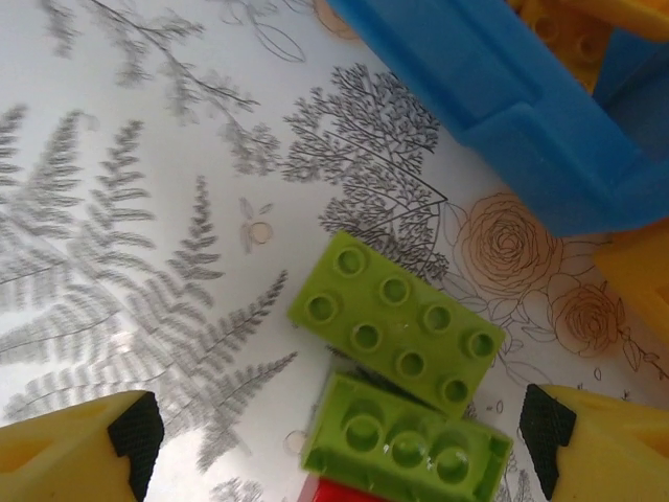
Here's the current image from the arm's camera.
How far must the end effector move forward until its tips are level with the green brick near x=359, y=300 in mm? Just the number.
37
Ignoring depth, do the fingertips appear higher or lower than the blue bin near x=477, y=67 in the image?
lower
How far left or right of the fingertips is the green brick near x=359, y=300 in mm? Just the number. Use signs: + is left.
-6
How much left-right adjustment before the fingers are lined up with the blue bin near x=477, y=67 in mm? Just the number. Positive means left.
-33
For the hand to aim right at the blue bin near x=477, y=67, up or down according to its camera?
up
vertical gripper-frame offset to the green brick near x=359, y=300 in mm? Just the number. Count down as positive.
-5
